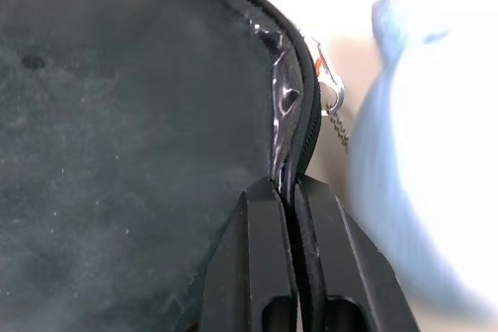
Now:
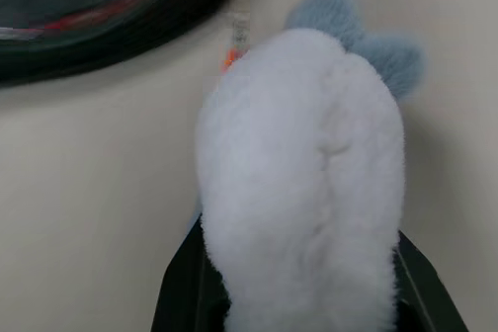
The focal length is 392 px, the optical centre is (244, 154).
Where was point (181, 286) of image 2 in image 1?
on the gripper
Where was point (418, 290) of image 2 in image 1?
on the gripper
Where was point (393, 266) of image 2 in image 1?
on the gripper
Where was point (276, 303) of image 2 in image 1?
out of view
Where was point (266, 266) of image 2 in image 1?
out of view
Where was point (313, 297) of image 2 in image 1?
out of view
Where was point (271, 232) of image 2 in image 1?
out of view
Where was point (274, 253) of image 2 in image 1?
out of view
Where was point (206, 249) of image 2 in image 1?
on the gripper
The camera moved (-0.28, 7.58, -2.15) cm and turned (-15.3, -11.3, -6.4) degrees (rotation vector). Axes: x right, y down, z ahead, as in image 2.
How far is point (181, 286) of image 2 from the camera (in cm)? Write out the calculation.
In image 1: it moves with the camera, so can't triangulate
Depth by eye: about 6.2 cm
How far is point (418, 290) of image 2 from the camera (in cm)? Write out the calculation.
In image 1: it moves with the camera, so can't triangulate
Depth by eye: about 6.1 cm
